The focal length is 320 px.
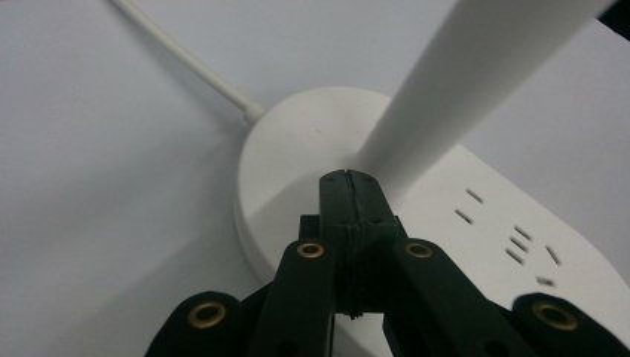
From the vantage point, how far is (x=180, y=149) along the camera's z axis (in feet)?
0.479

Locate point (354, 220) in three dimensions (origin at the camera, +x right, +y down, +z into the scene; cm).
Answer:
(1.0, 1.0, 7.8)

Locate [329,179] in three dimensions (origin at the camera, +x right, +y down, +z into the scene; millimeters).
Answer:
(5, 0, 104)

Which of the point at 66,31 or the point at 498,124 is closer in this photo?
the point at 66,31

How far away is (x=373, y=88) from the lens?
19.7cm

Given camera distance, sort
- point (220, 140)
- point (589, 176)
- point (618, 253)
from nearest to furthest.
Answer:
point (220, 140) < point (618, 253) < point (589, 176)

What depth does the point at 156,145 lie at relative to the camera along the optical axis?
14.4 centimetres

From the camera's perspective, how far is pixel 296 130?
0.128 m

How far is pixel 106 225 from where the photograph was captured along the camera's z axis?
0.405ft

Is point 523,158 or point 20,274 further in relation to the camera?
point 523,158

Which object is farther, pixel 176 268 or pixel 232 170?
pixel 232 170

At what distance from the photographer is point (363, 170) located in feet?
0.317

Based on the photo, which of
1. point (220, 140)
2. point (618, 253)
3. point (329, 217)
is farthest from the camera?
point (618, 253)

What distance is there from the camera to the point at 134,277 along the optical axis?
11.7cm

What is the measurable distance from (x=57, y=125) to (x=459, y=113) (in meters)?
0.158

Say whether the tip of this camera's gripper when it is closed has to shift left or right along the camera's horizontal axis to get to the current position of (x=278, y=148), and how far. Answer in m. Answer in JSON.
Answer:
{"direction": "left", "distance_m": 0.024}

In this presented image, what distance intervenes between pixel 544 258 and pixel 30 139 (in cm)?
21.5

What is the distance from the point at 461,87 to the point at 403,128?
21 mm

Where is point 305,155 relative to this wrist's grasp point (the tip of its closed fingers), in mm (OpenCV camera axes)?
(-14, -15, 11)

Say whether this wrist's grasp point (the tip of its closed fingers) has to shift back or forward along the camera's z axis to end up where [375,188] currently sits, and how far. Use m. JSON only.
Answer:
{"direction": "back", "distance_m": 0.023}

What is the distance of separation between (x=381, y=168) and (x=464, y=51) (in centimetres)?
3.5

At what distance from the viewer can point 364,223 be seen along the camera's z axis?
0.076 meters

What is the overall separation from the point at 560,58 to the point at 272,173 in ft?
0.941

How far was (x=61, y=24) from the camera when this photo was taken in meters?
0.164

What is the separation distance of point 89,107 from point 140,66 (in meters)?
0.033

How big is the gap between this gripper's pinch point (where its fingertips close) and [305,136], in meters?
0.031

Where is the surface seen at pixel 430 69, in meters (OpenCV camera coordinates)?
(0.027, -0.025, 0.073)
